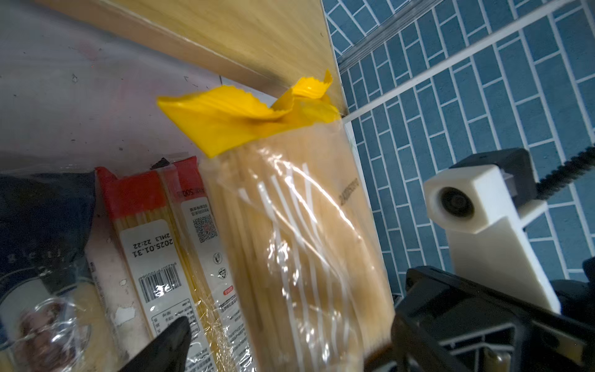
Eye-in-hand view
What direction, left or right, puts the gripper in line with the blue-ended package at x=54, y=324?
left
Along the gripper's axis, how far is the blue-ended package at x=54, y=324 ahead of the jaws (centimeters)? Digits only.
1.7
